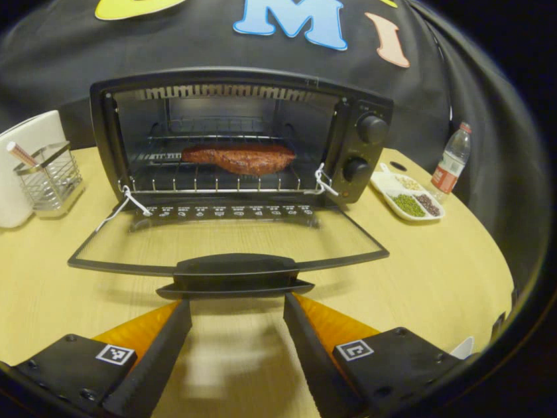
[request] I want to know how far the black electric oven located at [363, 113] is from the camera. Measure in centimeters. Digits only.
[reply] 21.8
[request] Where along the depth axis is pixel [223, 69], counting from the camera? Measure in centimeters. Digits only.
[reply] 15.3
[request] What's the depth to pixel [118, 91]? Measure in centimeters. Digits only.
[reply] 13.3
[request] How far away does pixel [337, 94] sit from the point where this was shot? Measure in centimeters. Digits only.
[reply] 19.8
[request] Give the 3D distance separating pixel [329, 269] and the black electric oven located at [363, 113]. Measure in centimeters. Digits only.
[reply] 20.8
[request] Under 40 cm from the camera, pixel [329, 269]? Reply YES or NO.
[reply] YES
